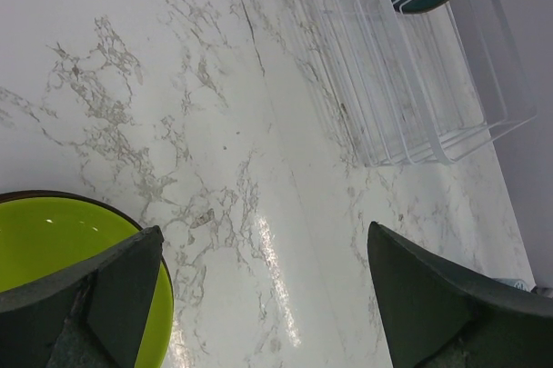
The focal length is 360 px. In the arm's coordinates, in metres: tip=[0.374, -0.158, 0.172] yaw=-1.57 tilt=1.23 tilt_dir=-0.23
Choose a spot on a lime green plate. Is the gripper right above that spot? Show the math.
Lime green plate: pixel (24, 238)
Spot straight below the gripper: (153, 262)
Error right in the picture ≈ -0.088 m
Error up in the picture ≈ 0.009 m
Picture right, in the arm's axes = (cos(yaw), sin(yaw)) = (cos(-1.57), sin(-1.57)) = (0.001, -1.000)
Picture up, in the arm's axes = (-sin(yaw), cos(yaw)) = (1.000, 0.001)
Move = error right × picture right + error up × picture up = -0.088 × (0.001, -1.000) + 0.009 × (1.000, 0.001) = (0.009, 0.088) m
Goal = tip + move = (0.374, -0.158) + (0.009, 0.088) = (0.383, -0.070) m
Length of the move = √(0.009² + 0.088²) = 0.088 m
Lined up (within 0.02 m)? 0.088 ≥ 0.02, so no
